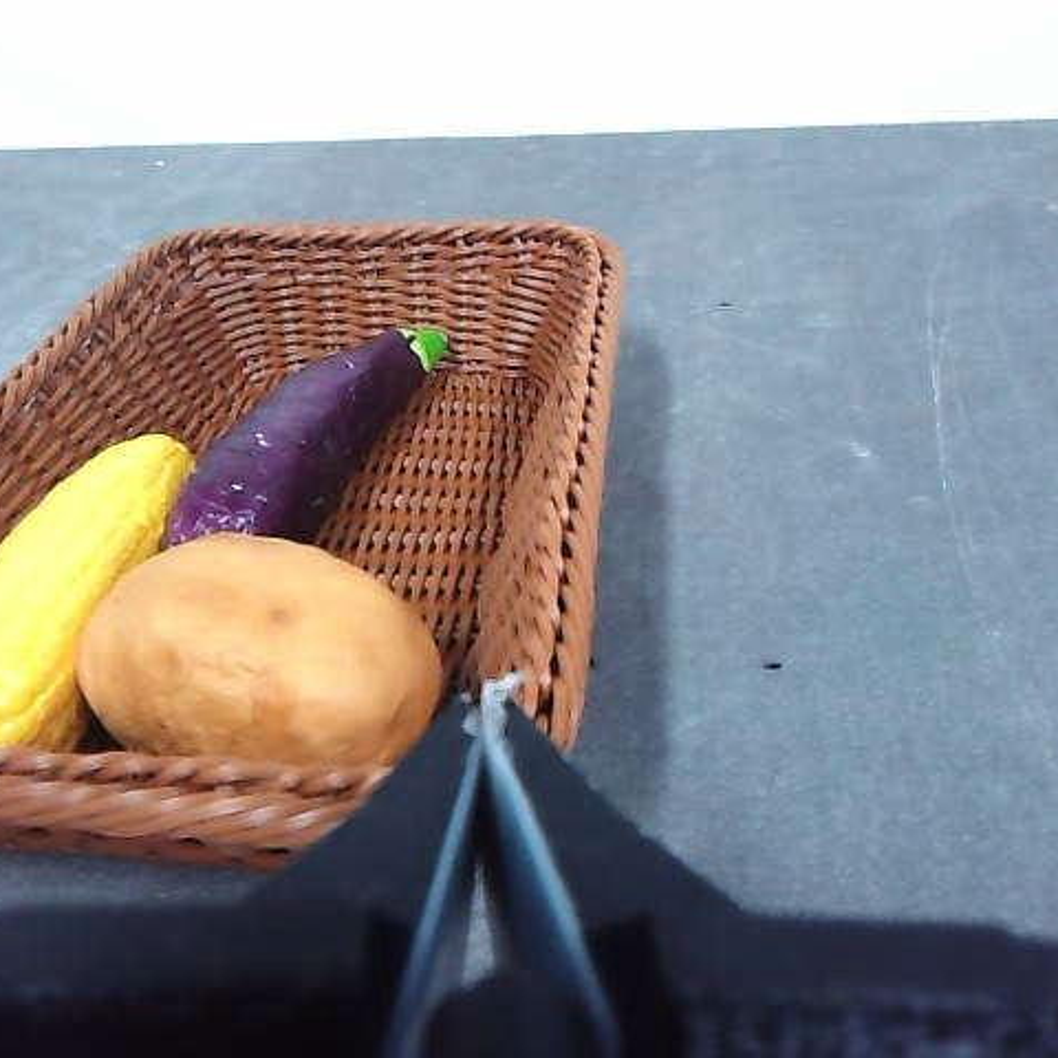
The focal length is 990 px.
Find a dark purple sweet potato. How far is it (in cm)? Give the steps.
Location: (303, 437)
Opposite edges: (255, 408), (352, 477)
Size in pixels = sqrt((352 - 255)**2 + (477 - 408)**2) = 119 px
Physical size ~ 3.9 cm
Depth = focal length * physical size / size in pixels = 990 * 3.9 / 119 = 32.4 cm
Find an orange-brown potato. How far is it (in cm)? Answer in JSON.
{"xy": [258, 651], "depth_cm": 20.7}
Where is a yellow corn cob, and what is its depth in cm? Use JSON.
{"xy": [38, 594], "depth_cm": 24.7}
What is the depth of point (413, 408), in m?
0.388
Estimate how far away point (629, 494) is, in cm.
35.7
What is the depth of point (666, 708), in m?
0.276
